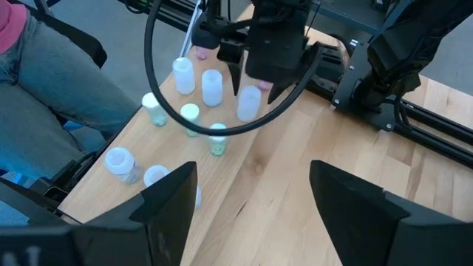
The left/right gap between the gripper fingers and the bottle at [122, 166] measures 16.2 cm to the left.
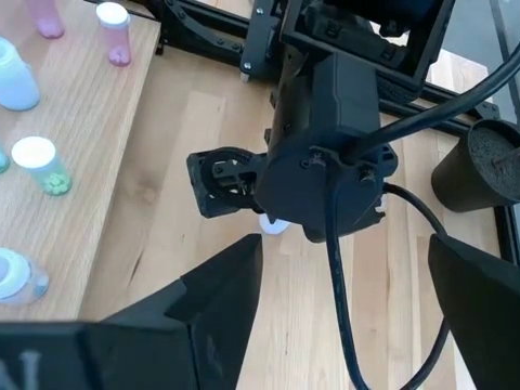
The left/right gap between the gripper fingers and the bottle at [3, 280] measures 21.6 cm to the left.
